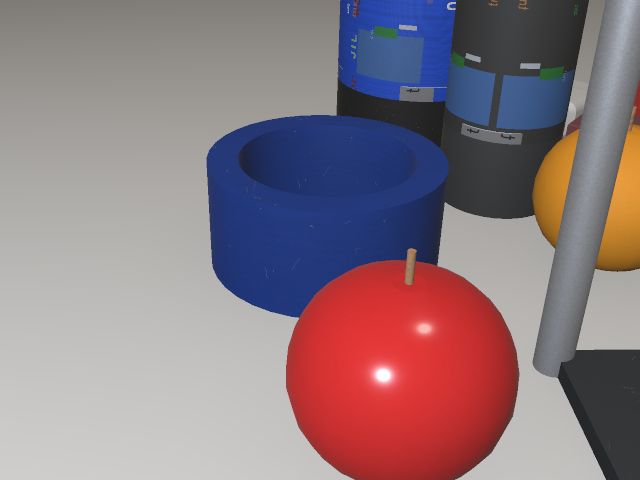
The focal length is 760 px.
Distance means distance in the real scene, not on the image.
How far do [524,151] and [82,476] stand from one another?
244 millimetres

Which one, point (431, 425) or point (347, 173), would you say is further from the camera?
point (347, 173)

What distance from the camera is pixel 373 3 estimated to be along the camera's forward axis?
39.7cm

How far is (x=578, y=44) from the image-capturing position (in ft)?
1.16

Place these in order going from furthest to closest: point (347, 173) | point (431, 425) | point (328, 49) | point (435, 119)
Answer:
1. point (328, 49)
2. point (435, 119)
3. point (347, 173)
4. point (431, 425)

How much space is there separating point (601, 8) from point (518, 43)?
0.53 meters

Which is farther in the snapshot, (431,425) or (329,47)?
(329,47)

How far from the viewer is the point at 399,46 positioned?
15.74 inches

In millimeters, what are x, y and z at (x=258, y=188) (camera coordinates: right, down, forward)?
(-24, -20, 296)

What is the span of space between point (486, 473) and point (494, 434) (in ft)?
0.11

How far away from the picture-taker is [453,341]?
199 millimetres

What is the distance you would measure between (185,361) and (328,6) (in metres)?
0.58

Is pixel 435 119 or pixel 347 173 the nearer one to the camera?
pixel 347 173

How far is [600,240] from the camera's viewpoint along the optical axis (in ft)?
0.82

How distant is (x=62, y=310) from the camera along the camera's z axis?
30.5 cm

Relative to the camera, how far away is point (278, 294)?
30.2 cm

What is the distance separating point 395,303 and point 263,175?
0.538ft

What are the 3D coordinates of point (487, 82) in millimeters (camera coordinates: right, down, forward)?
(77, -73, 353)

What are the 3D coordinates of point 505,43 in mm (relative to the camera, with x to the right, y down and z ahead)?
(83, -88, 341)

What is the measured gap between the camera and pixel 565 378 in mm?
268

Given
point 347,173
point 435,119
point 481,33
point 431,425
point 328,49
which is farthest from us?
point 328,49

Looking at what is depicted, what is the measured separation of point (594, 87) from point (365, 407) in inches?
4.60

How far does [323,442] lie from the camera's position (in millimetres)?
208
